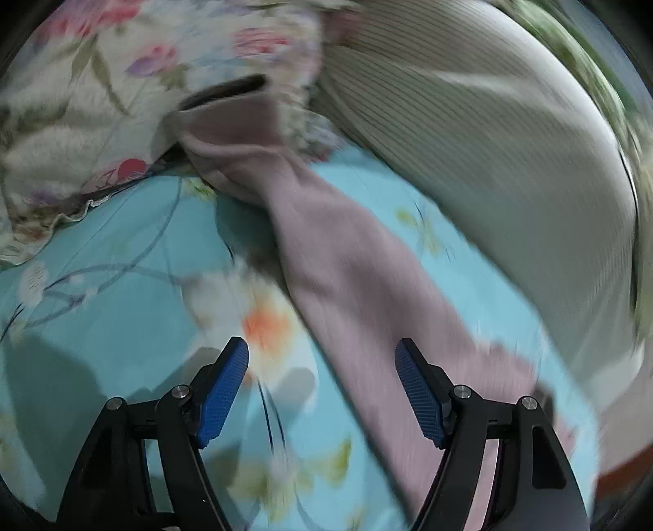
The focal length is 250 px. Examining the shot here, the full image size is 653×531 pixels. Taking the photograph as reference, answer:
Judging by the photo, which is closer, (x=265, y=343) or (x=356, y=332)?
(x=265, y=343)

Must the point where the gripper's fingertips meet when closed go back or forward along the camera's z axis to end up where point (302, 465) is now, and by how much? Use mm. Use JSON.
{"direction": "back", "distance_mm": 20}

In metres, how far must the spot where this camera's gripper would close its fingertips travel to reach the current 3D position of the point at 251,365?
0.04

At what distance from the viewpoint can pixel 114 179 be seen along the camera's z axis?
0.13 metres

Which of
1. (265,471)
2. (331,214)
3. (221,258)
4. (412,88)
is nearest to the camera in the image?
(265,471)

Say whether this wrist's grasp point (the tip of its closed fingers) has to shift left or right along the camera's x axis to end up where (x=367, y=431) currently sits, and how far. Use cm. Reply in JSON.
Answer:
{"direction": "right", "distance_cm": 3.1}

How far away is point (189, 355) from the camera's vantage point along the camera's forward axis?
11.8 centimetres

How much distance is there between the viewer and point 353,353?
0.17 m

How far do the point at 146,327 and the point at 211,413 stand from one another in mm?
78

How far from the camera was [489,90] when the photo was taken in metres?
0.18

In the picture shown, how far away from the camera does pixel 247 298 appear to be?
0.15m

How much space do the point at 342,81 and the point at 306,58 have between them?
87 millimetres

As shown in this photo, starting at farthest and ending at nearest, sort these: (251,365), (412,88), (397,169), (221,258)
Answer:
(397,169) → (412,88) → (221,258) → (251,365)

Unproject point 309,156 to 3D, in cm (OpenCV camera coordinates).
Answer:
(-1.2, -12.9, 25.6)

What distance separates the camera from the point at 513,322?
280 mm

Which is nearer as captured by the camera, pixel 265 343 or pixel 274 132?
pixel 265 343

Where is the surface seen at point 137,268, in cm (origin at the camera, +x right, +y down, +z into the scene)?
(-11.5, -0.3, 12.7)

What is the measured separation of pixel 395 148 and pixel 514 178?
0.16 metres

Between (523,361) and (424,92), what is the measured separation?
0.38 meters

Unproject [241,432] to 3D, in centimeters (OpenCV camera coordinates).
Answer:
(-4.2, 8.3, 10.8)

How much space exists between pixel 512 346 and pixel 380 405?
24.5 cm

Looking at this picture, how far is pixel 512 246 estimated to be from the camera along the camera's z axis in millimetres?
282

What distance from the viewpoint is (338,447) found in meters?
0.13

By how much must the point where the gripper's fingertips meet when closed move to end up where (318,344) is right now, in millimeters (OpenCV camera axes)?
(-2, 11, 29)

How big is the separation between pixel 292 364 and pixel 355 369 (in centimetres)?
4.5

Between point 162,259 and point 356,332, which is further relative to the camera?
point 356,332

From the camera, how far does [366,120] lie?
0.909 feet
